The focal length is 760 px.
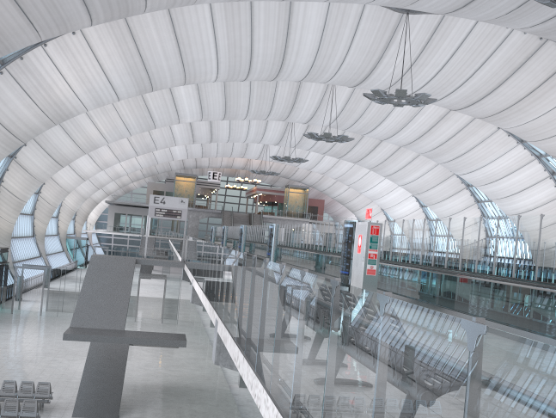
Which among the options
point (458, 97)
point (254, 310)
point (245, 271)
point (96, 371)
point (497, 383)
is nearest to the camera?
point (497, 383)

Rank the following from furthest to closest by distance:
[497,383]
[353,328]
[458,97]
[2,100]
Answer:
[458,97], [2,100], [353,328], [497,383]

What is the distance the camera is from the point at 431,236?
20.6m

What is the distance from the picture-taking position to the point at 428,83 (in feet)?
158

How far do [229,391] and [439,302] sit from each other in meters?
16.7

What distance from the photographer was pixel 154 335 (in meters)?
24.0

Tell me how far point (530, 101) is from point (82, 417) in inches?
1367

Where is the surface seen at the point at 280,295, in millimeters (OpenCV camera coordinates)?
(22, 685, 6027)

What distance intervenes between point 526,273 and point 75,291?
39527mm

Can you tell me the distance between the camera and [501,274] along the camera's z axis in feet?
52.8

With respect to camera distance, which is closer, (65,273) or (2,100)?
(2,100)

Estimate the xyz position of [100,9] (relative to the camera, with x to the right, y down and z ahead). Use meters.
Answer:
(-6.58, -7.38, 29.07)

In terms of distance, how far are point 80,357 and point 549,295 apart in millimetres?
28314

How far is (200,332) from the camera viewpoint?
157ft

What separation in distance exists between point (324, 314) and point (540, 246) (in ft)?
36.8

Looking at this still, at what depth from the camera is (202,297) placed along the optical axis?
1661 centimetres

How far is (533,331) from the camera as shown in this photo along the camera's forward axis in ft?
37.4

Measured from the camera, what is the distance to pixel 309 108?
64.7 meters

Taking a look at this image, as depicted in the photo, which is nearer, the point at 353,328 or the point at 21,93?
the point at 353,328

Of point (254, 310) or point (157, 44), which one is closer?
point (254, 310)

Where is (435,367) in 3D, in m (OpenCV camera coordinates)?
(0.54, 0.55, 2.58)

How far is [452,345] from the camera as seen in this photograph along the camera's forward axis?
2.45 metres

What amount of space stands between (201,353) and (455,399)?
3813 cm
